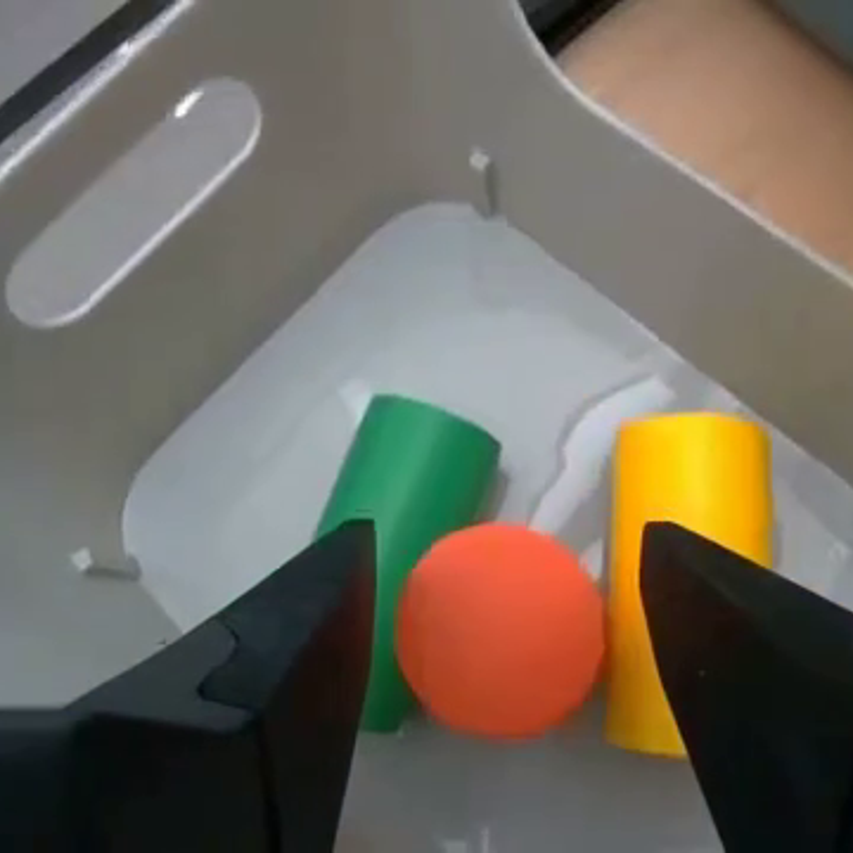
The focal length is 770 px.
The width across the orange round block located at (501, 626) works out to 2.8 cm.
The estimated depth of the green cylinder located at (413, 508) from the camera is 14.3 cm.
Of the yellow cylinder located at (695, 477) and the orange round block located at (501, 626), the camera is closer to the orange round block.
